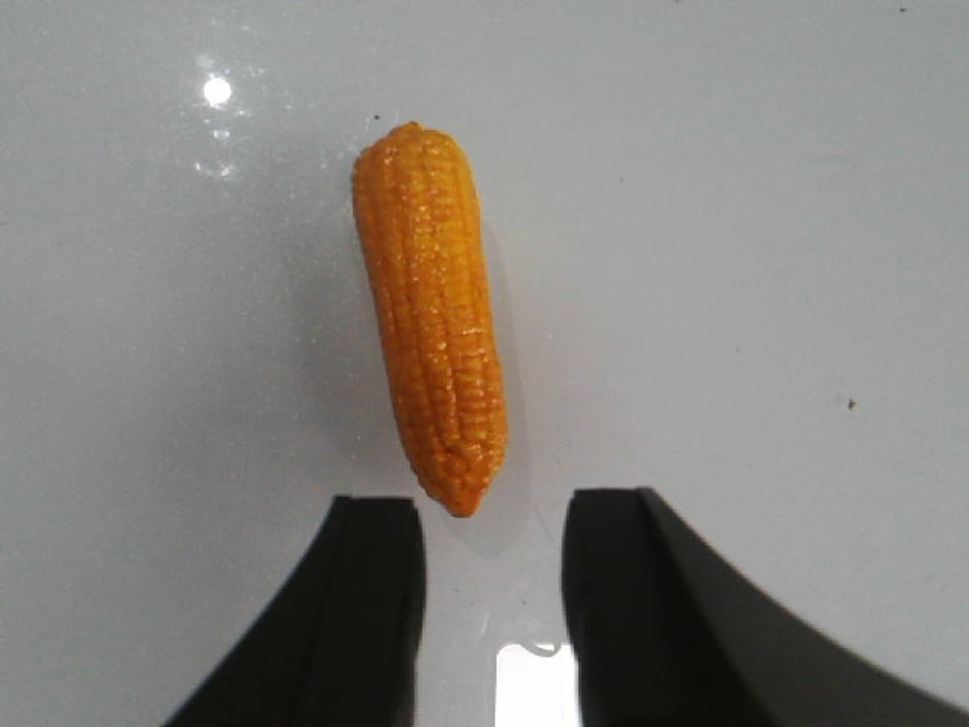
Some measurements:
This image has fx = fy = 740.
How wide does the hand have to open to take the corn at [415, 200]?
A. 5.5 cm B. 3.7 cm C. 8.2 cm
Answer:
B
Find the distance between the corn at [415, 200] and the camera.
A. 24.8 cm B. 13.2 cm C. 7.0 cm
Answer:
A
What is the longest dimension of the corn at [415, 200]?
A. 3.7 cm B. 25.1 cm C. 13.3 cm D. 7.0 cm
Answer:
C
